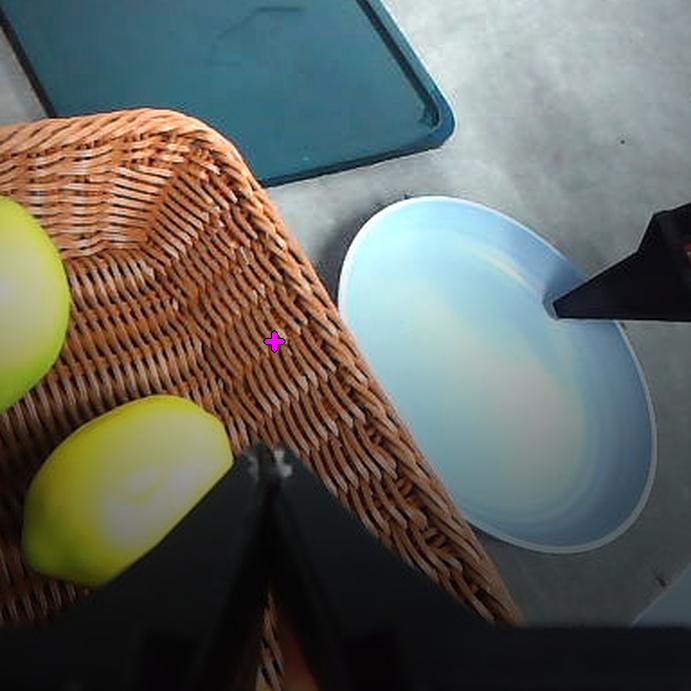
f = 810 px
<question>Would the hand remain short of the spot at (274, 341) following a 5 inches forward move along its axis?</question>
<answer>yes</answer>
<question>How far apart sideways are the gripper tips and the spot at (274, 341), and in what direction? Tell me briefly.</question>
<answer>Just about 0.1 inches right.</answer>
